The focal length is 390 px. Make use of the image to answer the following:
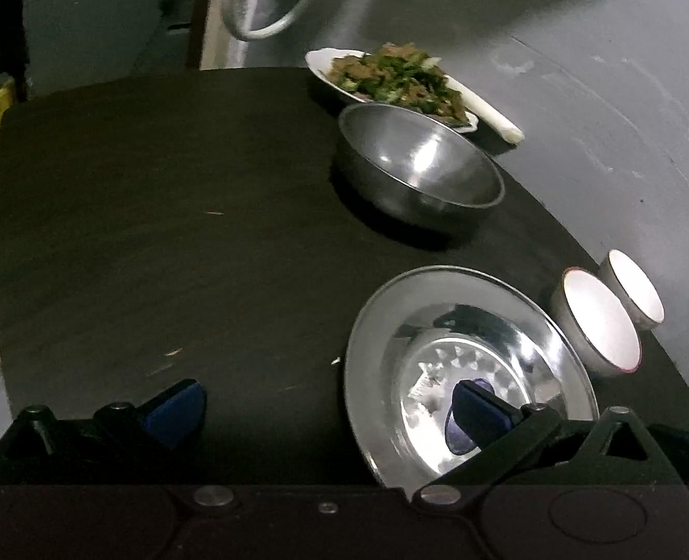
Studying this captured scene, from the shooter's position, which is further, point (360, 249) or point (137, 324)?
point (360, 249)

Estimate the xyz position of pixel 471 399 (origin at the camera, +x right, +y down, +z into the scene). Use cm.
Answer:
(4.5, 4.2, 12.6)

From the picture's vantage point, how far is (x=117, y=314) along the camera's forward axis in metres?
0.160

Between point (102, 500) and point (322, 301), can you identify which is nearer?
point (102, 500)

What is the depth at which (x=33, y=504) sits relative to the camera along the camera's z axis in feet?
0.130

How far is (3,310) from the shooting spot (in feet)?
0.442

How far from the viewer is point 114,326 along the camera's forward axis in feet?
0.512

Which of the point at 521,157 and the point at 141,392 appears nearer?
the point at 141,392

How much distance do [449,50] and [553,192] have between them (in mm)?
221

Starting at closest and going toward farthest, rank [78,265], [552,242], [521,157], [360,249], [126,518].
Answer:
1. [126,518]
2. [78,265]
3. [360,249]
4. [552,242]
5. [521,157]

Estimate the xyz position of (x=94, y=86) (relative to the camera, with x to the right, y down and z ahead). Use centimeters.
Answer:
(-23.9, -18.9, 27.9)

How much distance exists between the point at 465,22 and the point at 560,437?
479mm

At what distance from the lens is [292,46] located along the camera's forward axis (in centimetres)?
60.8

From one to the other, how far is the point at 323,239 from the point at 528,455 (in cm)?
18.5

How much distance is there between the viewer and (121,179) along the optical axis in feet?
0.706

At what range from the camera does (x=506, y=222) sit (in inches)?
13.17

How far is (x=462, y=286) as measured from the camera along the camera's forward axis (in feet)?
0.697

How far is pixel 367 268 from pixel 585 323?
15.7cm

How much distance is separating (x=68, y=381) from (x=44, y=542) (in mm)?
124

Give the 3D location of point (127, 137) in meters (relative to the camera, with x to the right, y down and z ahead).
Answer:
(-0.163, -0.109, 0.243)

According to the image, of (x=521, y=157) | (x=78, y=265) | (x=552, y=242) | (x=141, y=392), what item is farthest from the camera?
(x=521, y=157)

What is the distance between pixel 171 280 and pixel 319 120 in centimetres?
22.5

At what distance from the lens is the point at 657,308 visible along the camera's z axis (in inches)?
11.37
